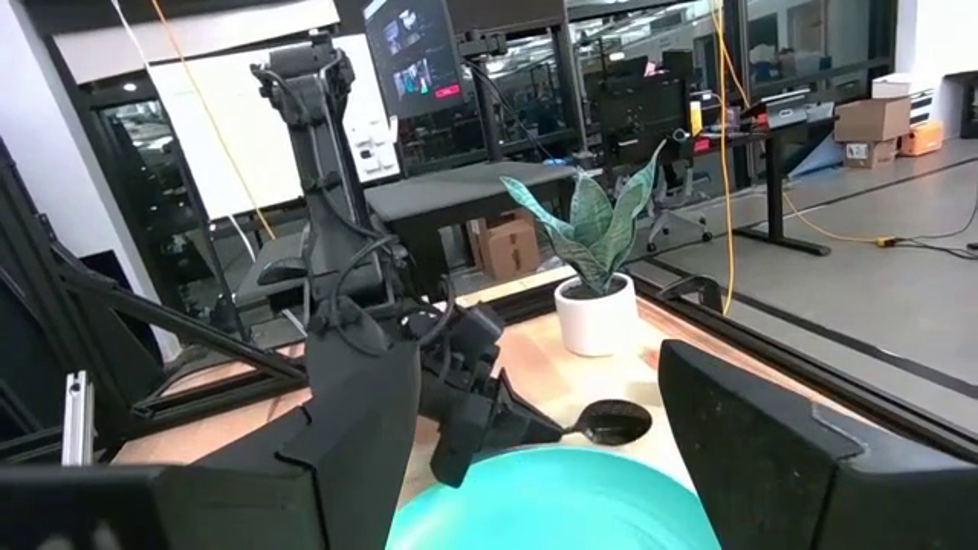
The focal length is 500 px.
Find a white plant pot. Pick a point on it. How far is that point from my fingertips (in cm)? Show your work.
Where the fingertips would meet: pixel (548, 359), depth ≈ 10.9 cm
White plant pot: pixel (599, 321), depth ≈ 57.7 cm
Ahead = object depth - fingertip depth = 57.7 - 10.9 = 46.8 cm
Right of the fingertips ≈ 10.4 cm
Down from the fingertips ≈ 3.6 cm
Straight-line distance = sqrt(ahead^2 + right^2 + down^2) = sqrt(46.8^2 + 10.4^2 + 3.6^2) = 48.1 cm
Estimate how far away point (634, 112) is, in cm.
224.1
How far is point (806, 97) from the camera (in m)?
2.529
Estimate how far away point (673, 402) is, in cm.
9.8
